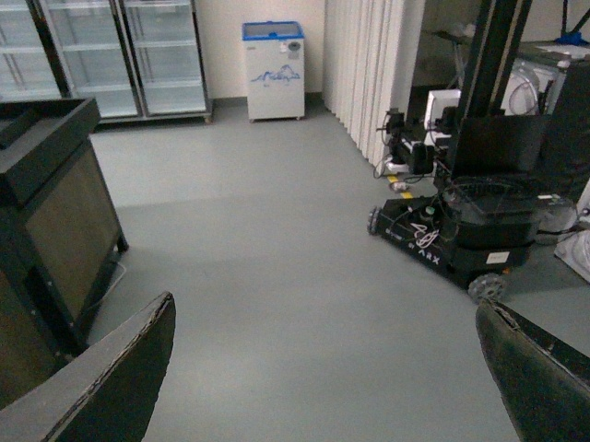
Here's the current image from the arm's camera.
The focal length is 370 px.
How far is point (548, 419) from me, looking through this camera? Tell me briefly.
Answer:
Estimated at 7.6 cm.
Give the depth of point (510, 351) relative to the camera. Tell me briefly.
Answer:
Point (510, 351) sits about 8.5 cm away.
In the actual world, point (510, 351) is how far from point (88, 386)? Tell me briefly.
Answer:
About 9.0 cm apart.
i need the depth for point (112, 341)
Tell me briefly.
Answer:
Point (112, 341) sits about 7.7 cm away.
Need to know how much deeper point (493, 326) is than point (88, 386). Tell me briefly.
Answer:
By about 2.7 cm.
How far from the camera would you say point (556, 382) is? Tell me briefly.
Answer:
Maybe 7.3 cm.
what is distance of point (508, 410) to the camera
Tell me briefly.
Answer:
Looks like 8.8 cm.
